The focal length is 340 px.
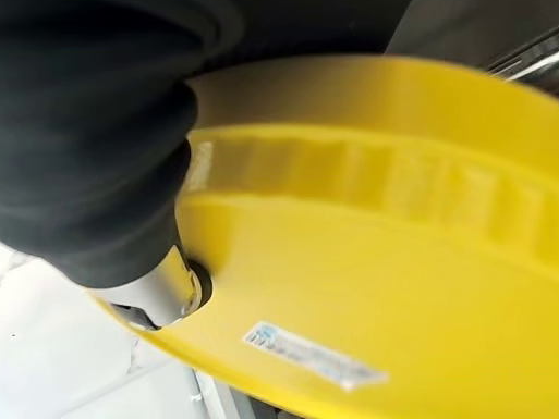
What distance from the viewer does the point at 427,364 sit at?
0.132 m

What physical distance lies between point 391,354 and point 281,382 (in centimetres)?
7.6

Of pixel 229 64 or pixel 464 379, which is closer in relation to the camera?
pixel 229 64

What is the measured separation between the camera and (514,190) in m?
0.065

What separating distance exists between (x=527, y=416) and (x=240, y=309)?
0.114 metres

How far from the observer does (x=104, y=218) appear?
56mm

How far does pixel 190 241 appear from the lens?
0.110 m

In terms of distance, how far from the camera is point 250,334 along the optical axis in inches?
6.03

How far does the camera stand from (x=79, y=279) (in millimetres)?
67

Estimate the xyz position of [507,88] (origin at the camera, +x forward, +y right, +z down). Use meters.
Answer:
(0.068, 0.042, -0.023)

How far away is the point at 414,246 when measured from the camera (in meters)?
0.073

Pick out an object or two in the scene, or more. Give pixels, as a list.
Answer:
- yellow plate [412,280]

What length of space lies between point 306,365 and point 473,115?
136 millimetres

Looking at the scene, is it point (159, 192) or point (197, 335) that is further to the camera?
point (197, 335)

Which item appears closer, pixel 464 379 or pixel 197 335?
pixel 464 379

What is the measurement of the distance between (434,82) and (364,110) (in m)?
0.014

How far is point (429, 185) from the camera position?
0.067 metres

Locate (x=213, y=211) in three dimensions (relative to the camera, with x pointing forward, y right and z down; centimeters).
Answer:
(9.3, -1.8, 0.1)
